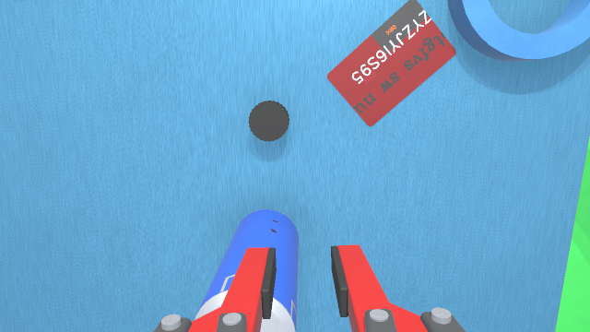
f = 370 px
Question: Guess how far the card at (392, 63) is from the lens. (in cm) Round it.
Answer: 29

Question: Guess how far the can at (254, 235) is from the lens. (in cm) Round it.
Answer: 25

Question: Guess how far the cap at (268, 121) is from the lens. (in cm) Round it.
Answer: 28

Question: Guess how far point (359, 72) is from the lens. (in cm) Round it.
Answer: 29

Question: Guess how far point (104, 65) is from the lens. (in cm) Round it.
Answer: 29

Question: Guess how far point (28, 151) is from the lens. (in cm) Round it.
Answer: 31

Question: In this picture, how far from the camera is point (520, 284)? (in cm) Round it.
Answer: 32

